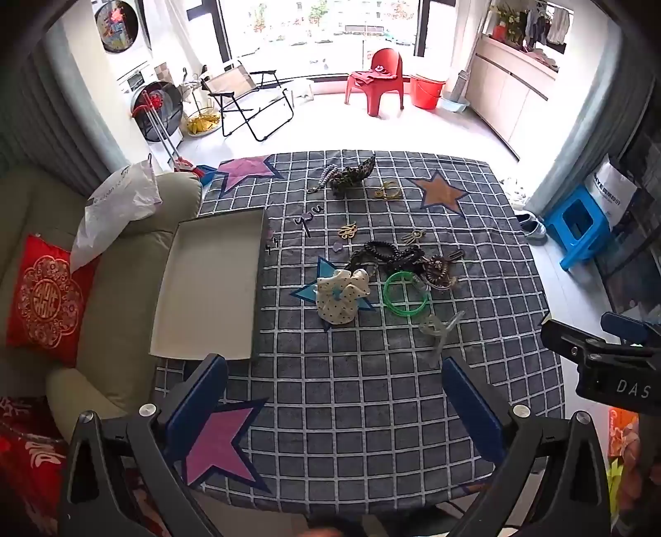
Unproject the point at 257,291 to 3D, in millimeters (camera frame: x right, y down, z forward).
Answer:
(-124, 15, 407)

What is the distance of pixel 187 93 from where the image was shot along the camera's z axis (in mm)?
1341

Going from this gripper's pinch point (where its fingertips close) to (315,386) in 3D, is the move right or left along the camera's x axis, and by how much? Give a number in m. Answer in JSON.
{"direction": "left", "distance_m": 0.026}

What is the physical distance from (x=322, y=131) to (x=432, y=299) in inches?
64.96

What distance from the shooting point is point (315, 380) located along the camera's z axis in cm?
36.5

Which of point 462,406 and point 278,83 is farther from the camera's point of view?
point 278,83

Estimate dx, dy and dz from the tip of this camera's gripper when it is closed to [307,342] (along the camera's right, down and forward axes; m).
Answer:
(-0.039, 0.060, 0.261)

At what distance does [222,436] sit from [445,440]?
0.350 metres

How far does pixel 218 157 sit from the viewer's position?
154.6 cm

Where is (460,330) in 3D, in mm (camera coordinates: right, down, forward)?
(215, 81, 388)

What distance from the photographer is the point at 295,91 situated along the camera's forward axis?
5.908ft

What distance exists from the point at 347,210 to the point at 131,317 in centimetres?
62.1

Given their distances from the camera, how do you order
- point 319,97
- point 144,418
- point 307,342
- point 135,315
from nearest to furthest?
point 144,418, point 307,342, point 135,315, point 319,97

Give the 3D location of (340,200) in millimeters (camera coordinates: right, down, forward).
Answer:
(15, -173, 521)

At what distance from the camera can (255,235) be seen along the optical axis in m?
0.486

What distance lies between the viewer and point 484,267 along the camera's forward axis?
0.439 m

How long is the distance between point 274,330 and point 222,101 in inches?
69.61

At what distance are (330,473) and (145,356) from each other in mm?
552

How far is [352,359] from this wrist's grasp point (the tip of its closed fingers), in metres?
0.262

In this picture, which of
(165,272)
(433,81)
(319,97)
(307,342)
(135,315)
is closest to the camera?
(307,342)

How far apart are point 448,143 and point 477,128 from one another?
56.2cm

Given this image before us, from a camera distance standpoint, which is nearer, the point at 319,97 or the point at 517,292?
the point at 517,292

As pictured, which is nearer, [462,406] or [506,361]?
[462,406]

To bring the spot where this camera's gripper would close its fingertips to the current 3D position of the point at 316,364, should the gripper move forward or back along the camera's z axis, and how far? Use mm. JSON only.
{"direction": "forward", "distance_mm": 246}

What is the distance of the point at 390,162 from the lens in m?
0.583

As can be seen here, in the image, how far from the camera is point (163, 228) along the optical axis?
62.7 centimetres

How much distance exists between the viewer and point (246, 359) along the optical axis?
0.347 metres
